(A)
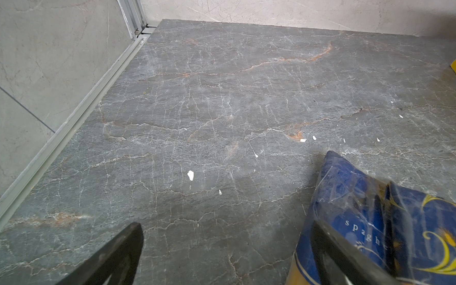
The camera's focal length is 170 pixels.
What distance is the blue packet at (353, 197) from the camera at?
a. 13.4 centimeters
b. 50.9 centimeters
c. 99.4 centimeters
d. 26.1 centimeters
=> a
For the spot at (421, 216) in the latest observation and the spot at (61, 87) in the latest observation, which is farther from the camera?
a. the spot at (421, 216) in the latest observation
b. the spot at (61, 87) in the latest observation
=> b
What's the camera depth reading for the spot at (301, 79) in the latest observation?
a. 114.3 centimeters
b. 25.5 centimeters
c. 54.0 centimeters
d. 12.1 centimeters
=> b
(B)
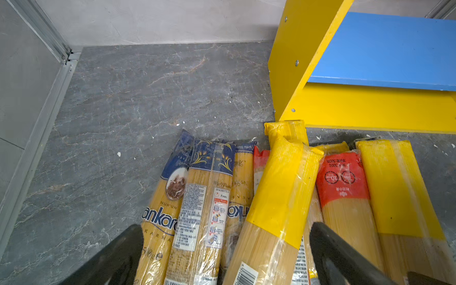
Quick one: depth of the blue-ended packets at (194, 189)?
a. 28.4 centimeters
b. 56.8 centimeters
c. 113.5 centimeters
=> a
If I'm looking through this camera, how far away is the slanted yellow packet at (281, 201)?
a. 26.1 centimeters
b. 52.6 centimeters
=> a
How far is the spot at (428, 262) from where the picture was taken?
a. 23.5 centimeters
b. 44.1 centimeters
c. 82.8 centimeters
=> a
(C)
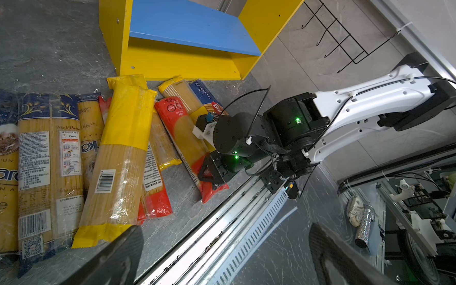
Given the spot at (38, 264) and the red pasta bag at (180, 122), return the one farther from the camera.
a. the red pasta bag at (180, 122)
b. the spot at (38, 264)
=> a
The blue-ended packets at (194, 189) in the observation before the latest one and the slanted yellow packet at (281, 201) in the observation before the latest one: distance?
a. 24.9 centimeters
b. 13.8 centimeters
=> b
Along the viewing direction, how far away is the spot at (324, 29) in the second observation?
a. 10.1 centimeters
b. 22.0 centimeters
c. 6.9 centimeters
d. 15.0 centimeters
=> b
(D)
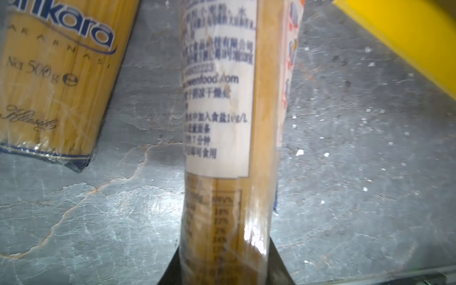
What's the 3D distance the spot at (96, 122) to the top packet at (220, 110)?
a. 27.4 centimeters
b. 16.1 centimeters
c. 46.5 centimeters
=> b
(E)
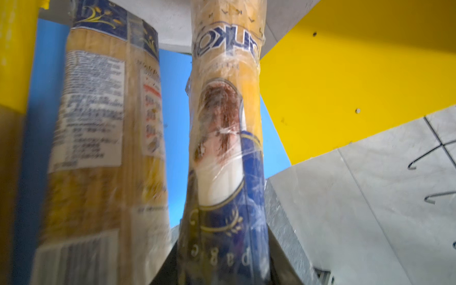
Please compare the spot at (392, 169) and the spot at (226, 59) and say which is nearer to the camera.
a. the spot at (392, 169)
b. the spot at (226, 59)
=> b
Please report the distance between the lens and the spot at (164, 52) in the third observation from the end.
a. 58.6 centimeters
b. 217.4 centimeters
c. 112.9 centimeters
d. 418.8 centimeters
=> a
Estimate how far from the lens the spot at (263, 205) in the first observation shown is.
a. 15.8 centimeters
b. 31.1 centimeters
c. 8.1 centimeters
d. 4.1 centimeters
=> a
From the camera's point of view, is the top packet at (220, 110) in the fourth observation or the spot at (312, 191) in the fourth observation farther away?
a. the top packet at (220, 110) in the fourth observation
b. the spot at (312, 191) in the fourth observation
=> b
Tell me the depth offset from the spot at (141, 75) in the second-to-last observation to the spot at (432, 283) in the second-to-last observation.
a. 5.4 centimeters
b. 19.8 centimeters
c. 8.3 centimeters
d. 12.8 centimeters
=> b
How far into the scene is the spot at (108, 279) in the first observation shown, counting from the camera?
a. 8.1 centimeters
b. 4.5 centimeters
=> a
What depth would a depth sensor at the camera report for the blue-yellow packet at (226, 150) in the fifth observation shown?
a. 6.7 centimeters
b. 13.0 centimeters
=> a
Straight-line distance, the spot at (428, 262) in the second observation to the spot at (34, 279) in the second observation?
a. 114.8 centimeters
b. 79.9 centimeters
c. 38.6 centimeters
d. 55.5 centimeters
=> d
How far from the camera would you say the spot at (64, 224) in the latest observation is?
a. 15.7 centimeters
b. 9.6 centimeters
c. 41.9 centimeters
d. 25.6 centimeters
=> b
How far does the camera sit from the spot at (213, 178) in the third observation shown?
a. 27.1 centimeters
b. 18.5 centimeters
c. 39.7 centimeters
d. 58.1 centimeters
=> c
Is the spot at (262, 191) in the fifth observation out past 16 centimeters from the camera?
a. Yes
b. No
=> b
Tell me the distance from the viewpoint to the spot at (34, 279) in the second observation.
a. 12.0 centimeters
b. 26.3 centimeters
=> b
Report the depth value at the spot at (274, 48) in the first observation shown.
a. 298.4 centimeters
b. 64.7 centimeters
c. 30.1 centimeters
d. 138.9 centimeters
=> c
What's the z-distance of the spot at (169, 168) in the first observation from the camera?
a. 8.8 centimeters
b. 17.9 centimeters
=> b
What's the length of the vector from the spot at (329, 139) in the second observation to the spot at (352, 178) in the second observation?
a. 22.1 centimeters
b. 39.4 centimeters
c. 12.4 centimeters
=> c
